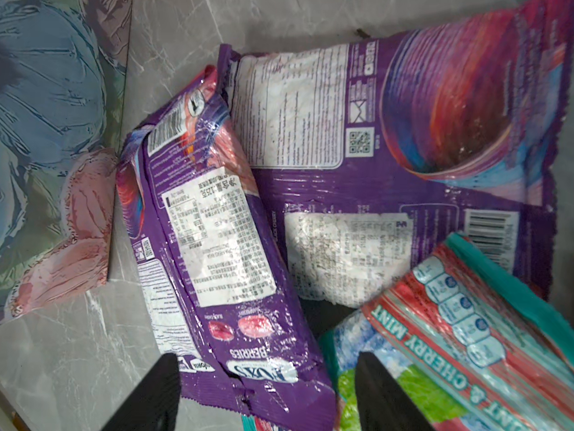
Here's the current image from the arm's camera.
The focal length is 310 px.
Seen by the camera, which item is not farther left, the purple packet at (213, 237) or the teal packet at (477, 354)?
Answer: The teal packet.
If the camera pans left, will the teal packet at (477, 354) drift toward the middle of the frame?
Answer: No.
